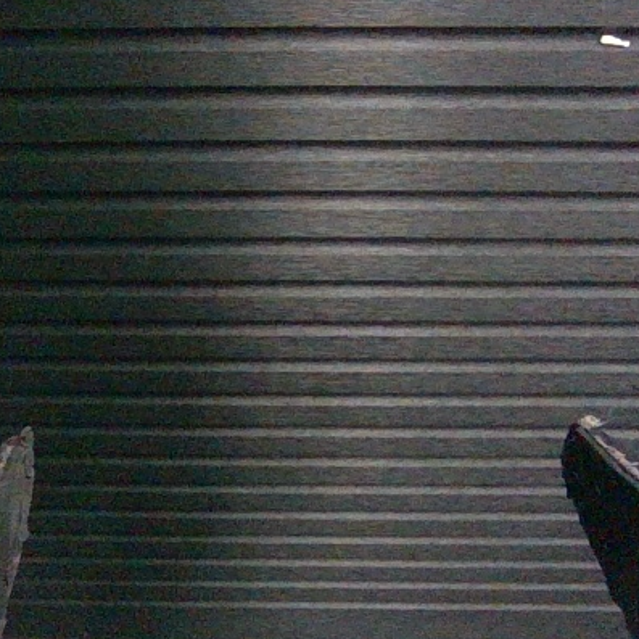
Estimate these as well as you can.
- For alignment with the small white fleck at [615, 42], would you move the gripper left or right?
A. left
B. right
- B
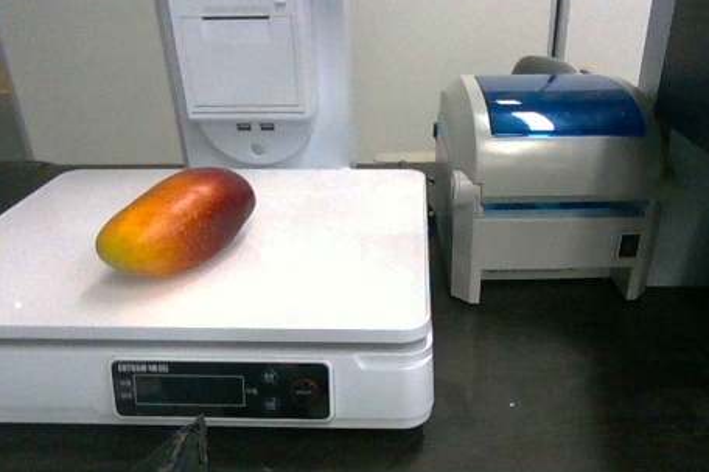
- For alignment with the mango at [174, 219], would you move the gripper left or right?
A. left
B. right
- A
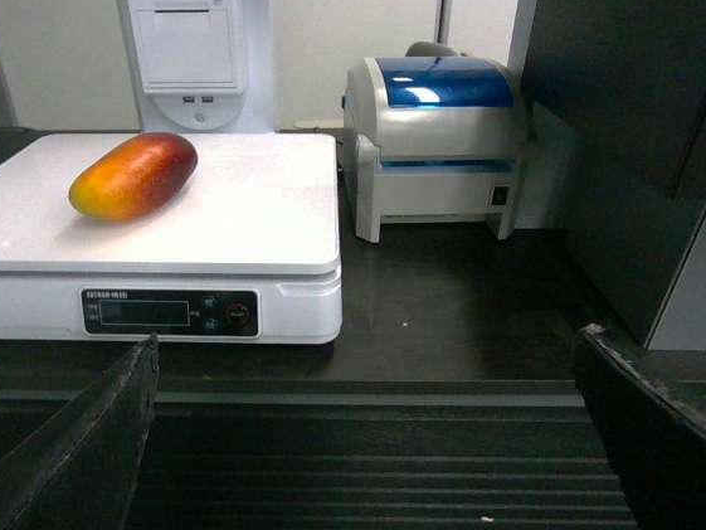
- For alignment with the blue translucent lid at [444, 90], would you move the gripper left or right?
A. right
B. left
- A
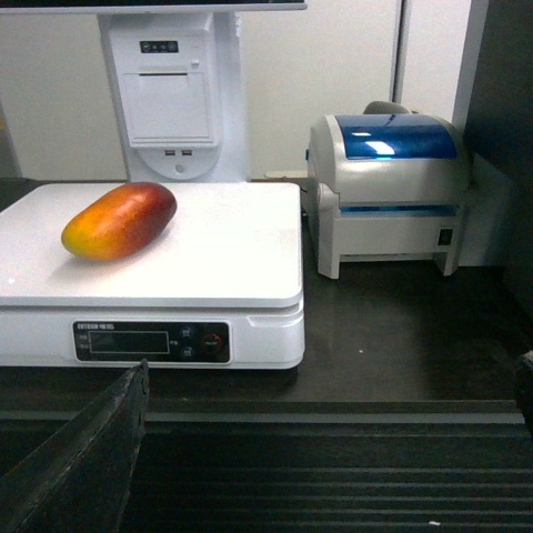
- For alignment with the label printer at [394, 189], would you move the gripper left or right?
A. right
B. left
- A
